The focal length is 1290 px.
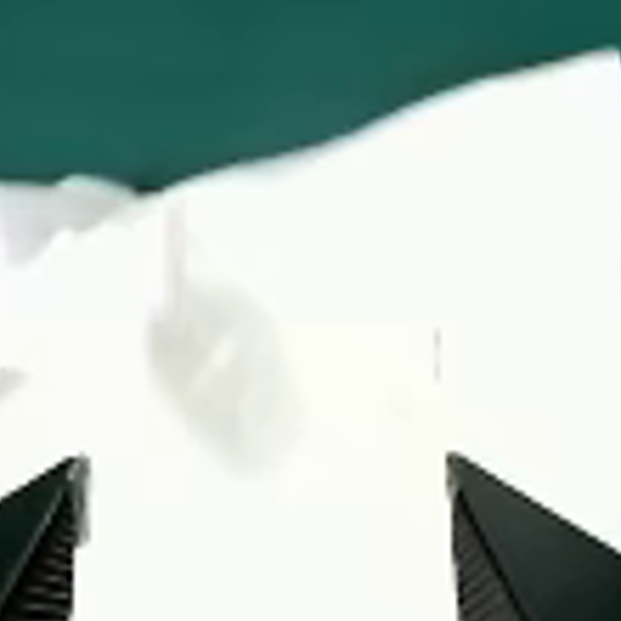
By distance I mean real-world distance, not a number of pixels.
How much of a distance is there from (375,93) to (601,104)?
0.052 metres

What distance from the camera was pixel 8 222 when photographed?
29.3 cm

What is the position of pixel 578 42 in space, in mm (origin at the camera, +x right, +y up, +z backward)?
(63, 64, -313)

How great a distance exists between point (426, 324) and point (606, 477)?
0.178ft

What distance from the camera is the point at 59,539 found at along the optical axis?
15.0 centimetres

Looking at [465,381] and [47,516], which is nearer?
[47,516]

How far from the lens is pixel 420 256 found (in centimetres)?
30.3

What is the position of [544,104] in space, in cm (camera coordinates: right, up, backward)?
(5.5, 4.8, -30.9)

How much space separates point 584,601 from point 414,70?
0.206 metres

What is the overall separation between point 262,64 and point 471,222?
6.3 cm

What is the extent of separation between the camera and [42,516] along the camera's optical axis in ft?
0.473

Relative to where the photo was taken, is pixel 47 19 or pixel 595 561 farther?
pixel 47 19

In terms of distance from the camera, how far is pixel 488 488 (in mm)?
156

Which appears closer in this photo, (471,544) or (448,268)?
(471,544)

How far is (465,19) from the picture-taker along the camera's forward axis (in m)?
0.313

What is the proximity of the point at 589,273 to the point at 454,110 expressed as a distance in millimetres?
49

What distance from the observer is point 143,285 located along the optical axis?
29.6cm

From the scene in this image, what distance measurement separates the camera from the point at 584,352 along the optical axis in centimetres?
30.5

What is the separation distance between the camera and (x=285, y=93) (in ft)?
1.021

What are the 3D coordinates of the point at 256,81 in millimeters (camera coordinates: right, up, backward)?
(-13, 55, -311)

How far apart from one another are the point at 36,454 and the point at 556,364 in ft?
0.401
